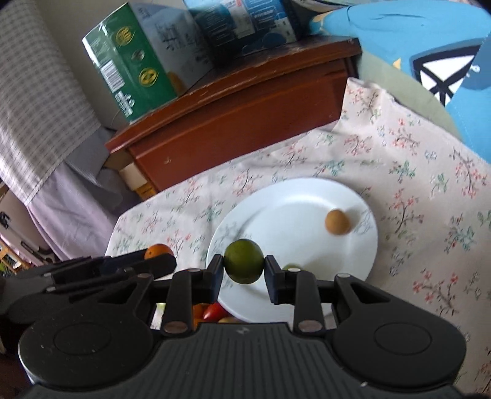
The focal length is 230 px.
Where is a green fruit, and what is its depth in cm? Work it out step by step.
Position in the image: (242, 258)
Edge pixels: (243, 238), (243, 284)
Apparent size = 284 - 238 = 46 px
True size ≈ 2.8 cm
Depth = focal length * true size / apparent size = 230 * 2.8 / 46 = 14.0 cm
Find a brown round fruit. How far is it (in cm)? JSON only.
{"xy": [338, 225], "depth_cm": 23.1}
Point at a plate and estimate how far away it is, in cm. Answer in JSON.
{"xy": [284, 216], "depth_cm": 29.6}
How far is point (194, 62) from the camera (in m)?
0.424
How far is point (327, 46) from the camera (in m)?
0.277
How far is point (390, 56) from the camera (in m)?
0.202
